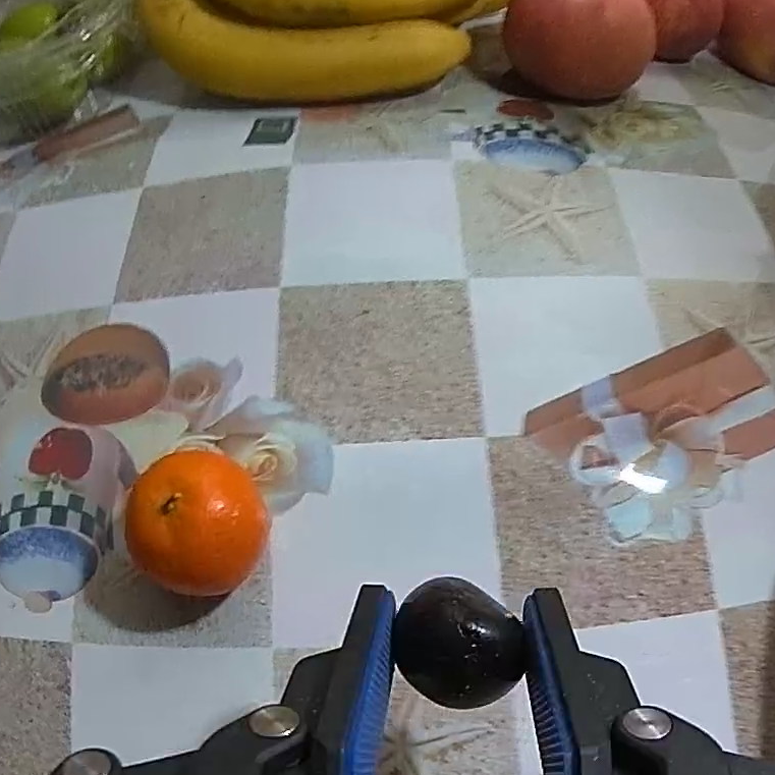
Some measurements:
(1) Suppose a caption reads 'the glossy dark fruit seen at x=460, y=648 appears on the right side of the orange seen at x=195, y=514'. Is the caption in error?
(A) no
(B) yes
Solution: (A) no
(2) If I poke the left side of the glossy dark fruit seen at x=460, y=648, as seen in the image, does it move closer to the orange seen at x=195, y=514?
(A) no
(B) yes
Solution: (A) no
